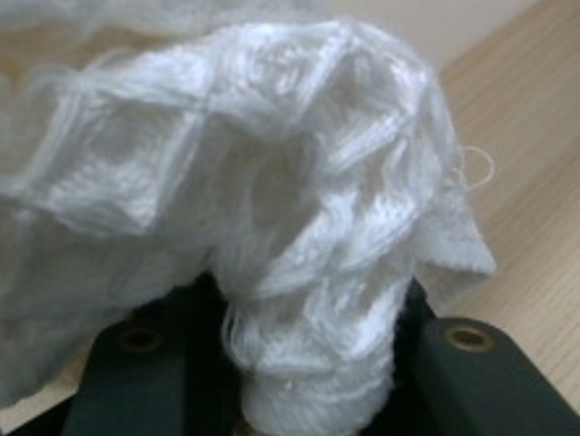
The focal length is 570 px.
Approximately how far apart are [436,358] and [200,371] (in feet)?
0.100

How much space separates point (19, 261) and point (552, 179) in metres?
0.138

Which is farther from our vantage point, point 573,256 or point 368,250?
point 573,256

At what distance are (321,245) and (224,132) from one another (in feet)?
0.061

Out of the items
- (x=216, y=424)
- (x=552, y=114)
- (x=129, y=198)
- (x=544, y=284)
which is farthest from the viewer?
(x=552, y=114)

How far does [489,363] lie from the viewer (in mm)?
71

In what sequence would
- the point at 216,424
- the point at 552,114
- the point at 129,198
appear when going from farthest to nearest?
1. the point at 552,114
2. the point at 216,424
3. the point at 129,198

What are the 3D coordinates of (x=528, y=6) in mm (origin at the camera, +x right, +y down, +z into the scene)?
(74, -66, 185)

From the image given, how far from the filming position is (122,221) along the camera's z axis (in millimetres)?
59

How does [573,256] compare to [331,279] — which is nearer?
[331,279]

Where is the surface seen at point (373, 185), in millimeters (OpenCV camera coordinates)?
(10, -4, 70)

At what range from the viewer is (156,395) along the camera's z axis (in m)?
0.062

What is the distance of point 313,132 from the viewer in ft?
0.216

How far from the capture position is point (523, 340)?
137 mm

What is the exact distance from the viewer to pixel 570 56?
0.175m

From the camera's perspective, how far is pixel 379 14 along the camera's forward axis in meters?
0.187

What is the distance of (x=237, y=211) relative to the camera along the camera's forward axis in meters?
0.066

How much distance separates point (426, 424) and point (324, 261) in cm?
2.5

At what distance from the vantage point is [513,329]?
13.8 cm

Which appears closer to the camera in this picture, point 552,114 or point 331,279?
point 331,279

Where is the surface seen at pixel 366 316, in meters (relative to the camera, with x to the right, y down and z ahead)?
(0.009, 0.012, 0.073)
